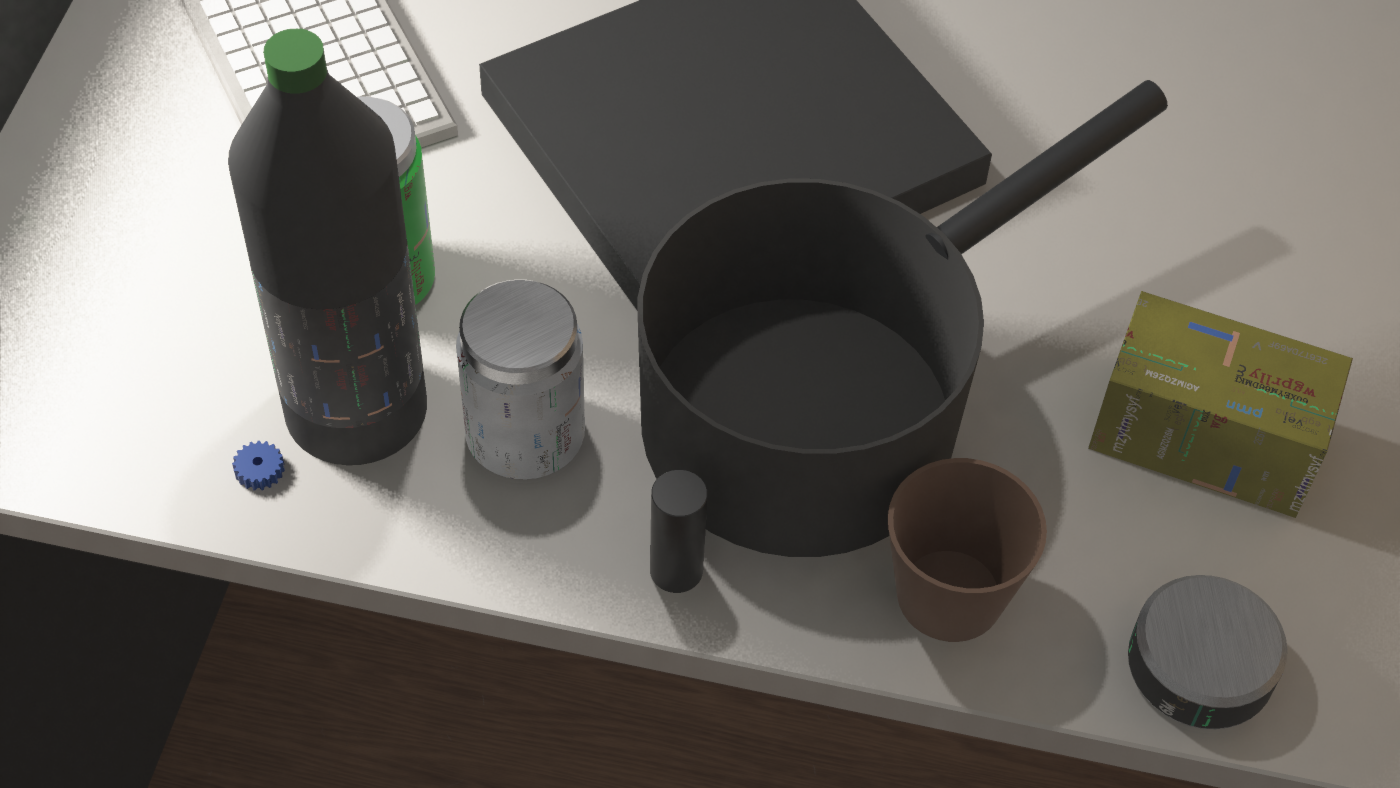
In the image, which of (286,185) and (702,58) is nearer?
(286,185)

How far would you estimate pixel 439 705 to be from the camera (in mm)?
2091

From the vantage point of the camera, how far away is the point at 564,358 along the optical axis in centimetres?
122.9

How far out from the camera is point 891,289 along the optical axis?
53.17 inches

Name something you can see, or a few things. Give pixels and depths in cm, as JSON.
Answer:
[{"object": "jar", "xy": [521, 379], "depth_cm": 122.3}, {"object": "box", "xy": [1221, 404], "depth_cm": 126.6}]

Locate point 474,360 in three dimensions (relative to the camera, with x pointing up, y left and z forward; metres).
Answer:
(0.019, 0.128, 1.225)

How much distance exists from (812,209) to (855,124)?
0.469ft

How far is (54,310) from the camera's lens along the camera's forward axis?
4.503ft

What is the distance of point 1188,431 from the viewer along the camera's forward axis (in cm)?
128.3

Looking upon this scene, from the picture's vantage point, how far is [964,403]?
1.250 metres

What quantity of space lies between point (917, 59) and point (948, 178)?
13.6 centimetres

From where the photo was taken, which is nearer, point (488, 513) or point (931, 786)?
point (488, 513)

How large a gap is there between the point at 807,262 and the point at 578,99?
0.207m

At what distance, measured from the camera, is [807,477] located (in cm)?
120.8

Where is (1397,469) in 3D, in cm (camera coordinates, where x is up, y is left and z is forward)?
(-4.7, -43.0, 133.2)

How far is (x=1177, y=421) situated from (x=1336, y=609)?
0.473 feet

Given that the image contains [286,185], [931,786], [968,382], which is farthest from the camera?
[931,786]

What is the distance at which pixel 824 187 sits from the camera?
1304 mm
